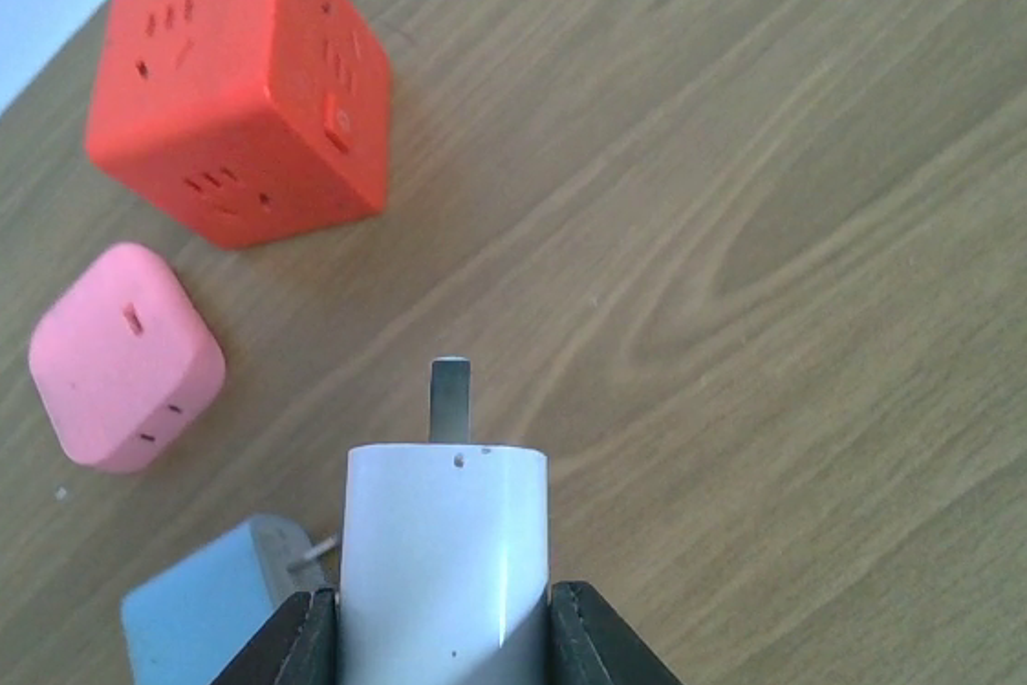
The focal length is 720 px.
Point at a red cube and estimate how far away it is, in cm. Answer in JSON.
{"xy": [240, 112], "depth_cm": 16.8}
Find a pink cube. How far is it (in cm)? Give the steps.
Pixel: (125, 358)
Endpoints: (54, 430), (188, 296)
Span in pixels = sqrt((188 - 54)**2 + (430 - 296)**2) = 190 px
Actual span ~ 5.8 cm
Distance from the camera = focal length * actual span / span in pixels = 720 * 5.8 / 190 = 22.0 cm
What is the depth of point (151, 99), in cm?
17.8
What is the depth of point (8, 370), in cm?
26.7
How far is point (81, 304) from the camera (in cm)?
23.3
